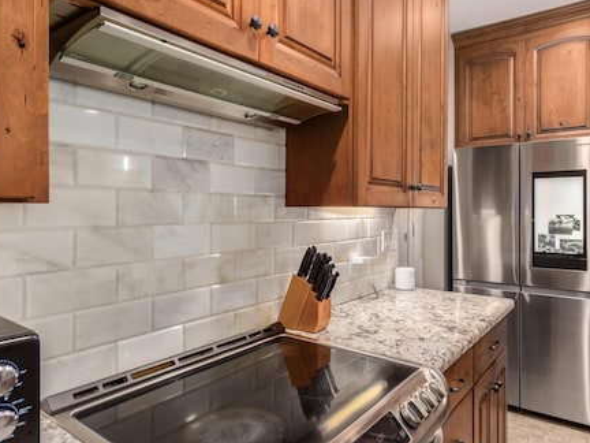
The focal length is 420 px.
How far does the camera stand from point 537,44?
2.83m

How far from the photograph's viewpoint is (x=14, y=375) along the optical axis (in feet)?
2.03

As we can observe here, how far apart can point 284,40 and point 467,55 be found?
8.42 ft

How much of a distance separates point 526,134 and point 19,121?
10.1 ft

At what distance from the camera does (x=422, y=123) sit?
70.8 inches

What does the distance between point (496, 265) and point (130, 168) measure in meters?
2.49

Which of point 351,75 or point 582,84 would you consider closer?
point 351,75

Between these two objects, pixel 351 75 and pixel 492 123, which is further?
pixel 492 123

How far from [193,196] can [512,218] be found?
2.26 meters

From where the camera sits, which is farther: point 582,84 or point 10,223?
point 582,84

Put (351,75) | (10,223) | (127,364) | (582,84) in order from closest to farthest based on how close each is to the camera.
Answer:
(10,223)
(127,364)
(351,75)
(582,84)

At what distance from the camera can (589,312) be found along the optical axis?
8.10 ft

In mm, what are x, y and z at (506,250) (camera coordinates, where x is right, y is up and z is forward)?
(1439, -199, 2746)

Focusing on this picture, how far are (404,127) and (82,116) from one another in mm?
1140

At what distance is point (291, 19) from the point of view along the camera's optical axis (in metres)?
1.15

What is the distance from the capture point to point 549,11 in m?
2.74

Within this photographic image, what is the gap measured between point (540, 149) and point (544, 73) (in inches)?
25.3

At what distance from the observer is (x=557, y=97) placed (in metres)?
2.75

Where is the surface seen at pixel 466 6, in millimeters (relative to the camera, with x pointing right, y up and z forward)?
(1170, 1465, 2730)

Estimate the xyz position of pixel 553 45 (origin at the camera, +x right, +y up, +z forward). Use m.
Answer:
(1.82, 1.23, 2.77)

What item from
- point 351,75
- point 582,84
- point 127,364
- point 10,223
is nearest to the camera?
point 10,223

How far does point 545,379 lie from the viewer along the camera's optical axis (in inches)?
104

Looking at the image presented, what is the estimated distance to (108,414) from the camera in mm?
976
